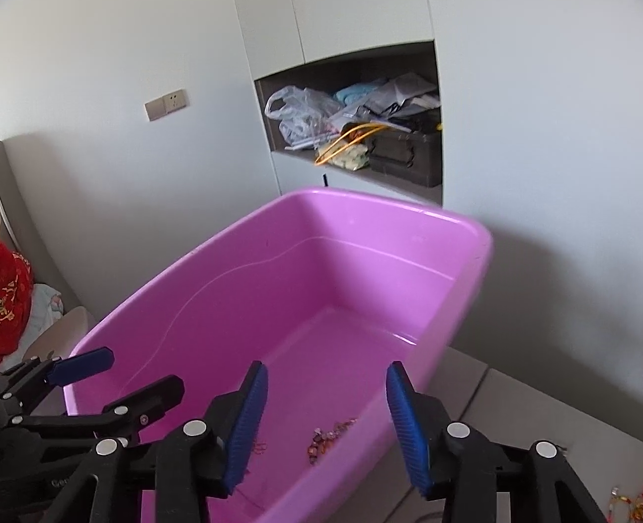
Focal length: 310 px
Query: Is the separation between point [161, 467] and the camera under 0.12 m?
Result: Yes.
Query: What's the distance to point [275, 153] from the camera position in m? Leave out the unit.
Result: 1.347
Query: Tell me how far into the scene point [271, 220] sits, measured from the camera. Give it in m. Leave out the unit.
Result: 0.354
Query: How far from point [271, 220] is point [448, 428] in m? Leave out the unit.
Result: 0.313
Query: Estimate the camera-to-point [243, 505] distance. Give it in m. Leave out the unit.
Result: 0.234
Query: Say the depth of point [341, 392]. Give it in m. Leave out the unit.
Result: 0.333
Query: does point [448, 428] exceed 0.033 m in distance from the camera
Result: Yes.
